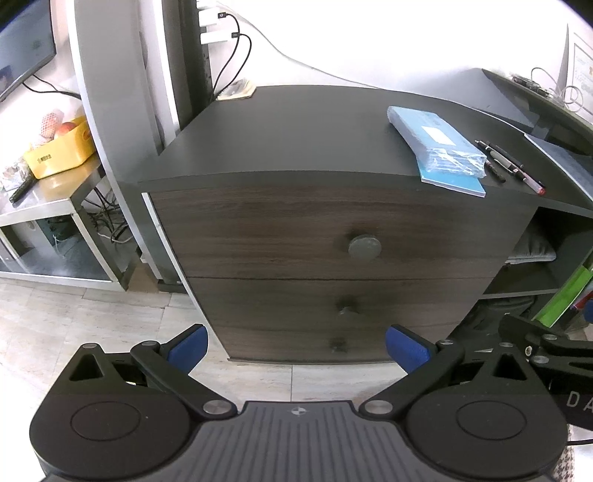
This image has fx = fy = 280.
What gripper opening do I need for the round knob @ (x=365, y=246)? Round it. -> 5 cm
Looking at this photo, what's the depth of the round knob @ (x=365, y=246)? Round it. -> 38 cm
Tell me the distance between the dark drawer @ (x=272, y=233) and the round knob @ (x=365, y=246). Round it. -> 13 cm
Estimate the camera's range to the dark drawer @ (x=272, y=233). Round it. -> 38 cm
